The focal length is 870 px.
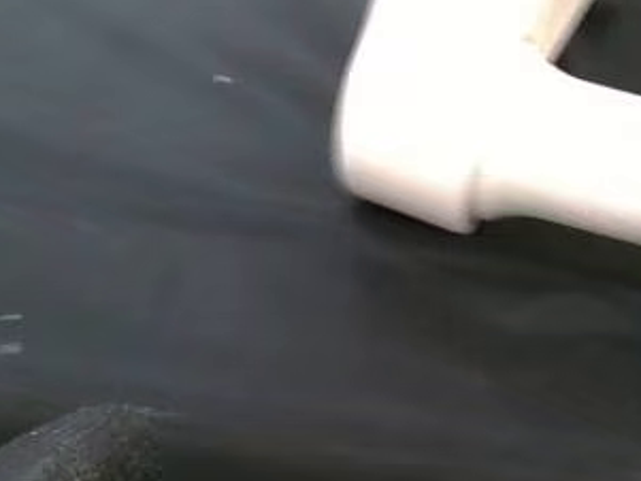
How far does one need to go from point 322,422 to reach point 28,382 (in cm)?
6.9

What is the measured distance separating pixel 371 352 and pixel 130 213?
81mm

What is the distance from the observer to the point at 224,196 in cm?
25.2

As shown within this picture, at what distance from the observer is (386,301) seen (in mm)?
224

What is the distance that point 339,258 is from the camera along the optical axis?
234 millimetres

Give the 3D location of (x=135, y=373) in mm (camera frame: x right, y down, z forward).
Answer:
(-44, 32, 203)

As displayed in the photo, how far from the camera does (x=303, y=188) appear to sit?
25.5cm

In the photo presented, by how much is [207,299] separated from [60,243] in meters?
0.045

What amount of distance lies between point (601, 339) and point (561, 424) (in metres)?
0.029

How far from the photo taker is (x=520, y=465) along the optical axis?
0.191 meters

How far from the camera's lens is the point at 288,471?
0.191 metres

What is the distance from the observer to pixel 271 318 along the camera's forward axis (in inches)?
8.60

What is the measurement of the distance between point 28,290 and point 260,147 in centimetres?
8.4

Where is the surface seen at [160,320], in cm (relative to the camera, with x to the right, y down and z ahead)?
(-4.0, 2.0, 21.6)

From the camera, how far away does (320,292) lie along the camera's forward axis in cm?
22.5

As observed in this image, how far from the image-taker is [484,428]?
0.651 feet

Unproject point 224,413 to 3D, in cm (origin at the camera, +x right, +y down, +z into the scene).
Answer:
(-2.2, 4.0, 19.6)
